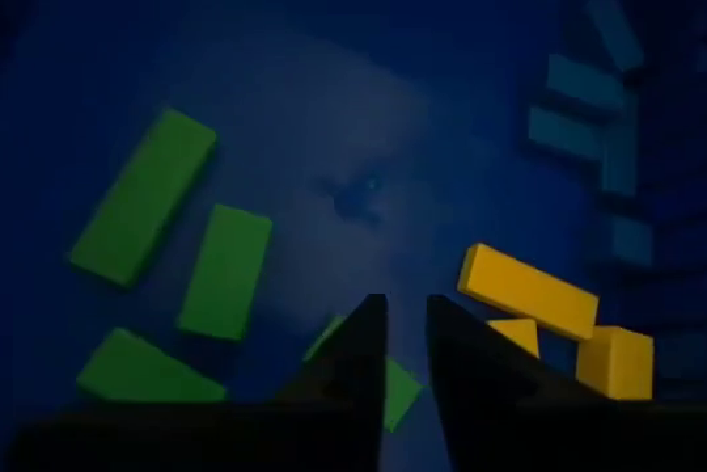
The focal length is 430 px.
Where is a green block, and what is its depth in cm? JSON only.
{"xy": [128, 374], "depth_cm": 18.6}
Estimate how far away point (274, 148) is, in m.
0.242
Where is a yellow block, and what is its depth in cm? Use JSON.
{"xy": [502, 281], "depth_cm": 24.6}
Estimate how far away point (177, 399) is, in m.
0.188
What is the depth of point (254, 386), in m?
0.212
